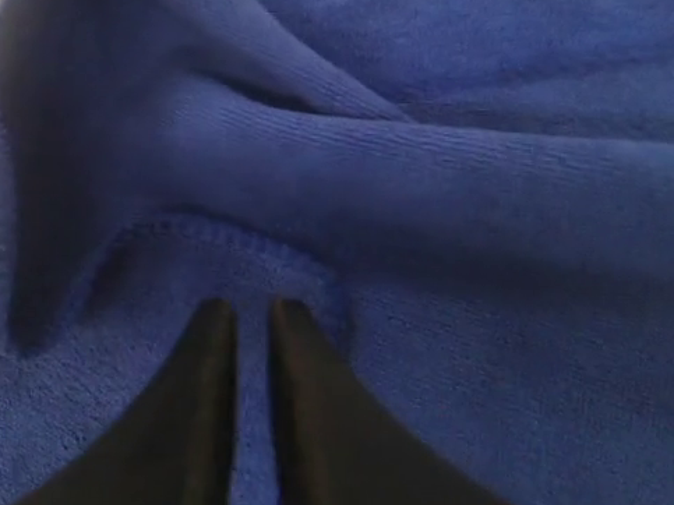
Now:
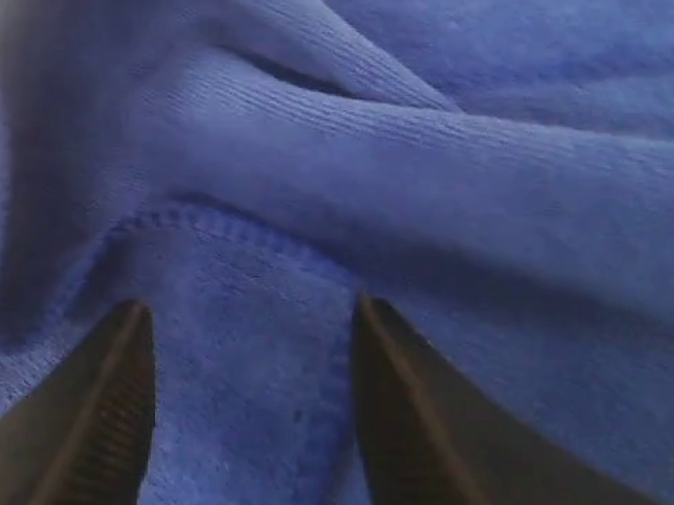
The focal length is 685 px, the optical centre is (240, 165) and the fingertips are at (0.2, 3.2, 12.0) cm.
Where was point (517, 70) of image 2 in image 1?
[459, 78]
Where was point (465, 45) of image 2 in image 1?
[413, 58]
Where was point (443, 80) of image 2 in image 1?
[396, 90]
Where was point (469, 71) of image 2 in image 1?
[418, 81]
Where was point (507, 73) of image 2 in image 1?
[451, 80]
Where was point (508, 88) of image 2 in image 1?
[453, 94]
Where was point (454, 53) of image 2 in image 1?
[404, 65]
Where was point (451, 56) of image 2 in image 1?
[402, 68]
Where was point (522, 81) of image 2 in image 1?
[465, 87]
